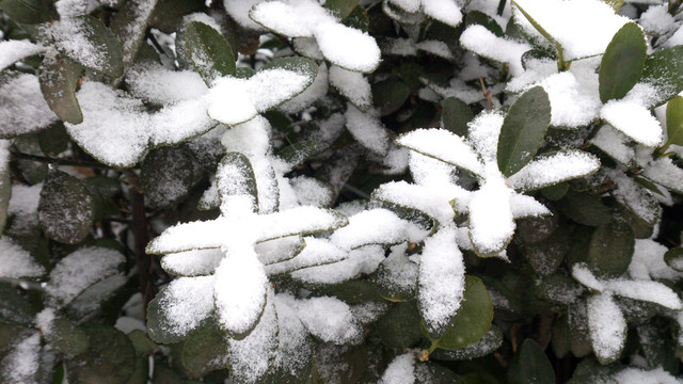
i need the depth for the green leaf at x=523, y=130
0.346 m
